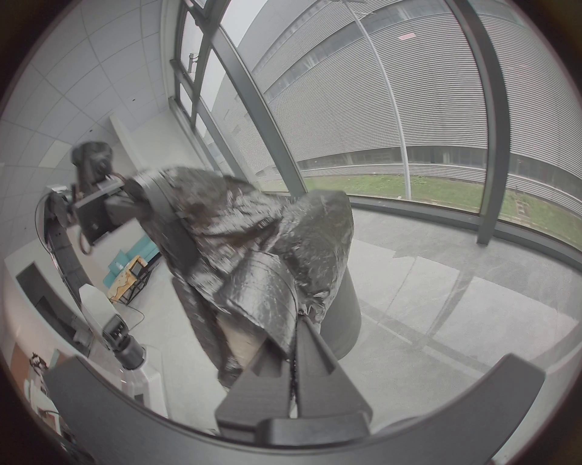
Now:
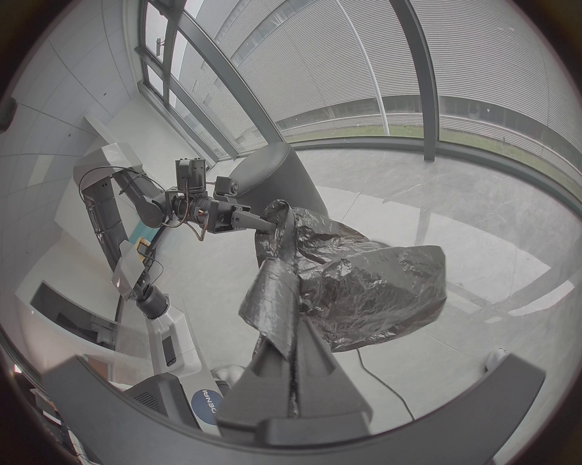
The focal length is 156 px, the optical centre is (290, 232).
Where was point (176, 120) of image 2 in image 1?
[200, 145]
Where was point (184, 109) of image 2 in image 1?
[208, 136]
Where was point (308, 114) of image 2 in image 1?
[328, 159]
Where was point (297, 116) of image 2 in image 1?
[317, 159]
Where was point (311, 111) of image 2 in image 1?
[331, 156]
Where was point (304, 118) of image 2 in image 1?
[323, 162]
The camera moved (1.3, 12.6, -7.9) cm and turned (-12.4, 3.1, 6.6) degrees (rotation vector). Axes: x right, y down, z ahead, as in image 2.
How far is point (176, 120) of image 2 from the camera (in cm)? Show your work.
Same point in image 1: (200, 145)
Lens distortion: too large to triangulate
Depth ≈ 246.9 cm
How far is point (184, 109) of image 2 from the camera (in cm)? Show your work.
Same point in image 1: (208, 136)
Lens distortion: too large to triangulate
Depth ≈ 205.9 cm
